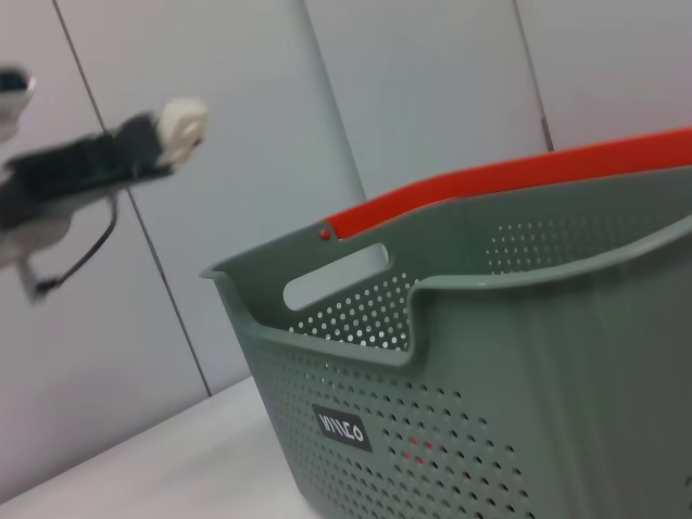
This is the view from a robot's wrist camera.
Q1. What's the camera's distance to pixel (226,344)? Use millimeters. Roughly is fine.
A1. Roughly 866 millimeters

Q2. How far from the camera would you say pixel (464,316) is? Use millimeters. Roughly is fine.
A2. Roughly 249 millimeters

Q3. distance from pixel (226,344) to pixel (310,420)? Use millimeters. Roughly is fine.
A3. Roughly 466 millimeters

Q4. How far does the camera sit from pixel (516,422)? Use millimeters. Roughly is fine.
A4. Roughly 256 millimeters

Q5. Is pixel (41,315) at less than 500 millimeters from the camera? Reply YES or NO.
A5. NO

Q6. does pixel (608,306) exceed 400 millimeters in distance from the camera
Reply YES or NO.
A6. NO

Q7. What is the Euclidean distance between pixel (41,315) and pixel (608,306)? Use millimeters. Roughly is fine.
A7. Roughly 703 millimeters

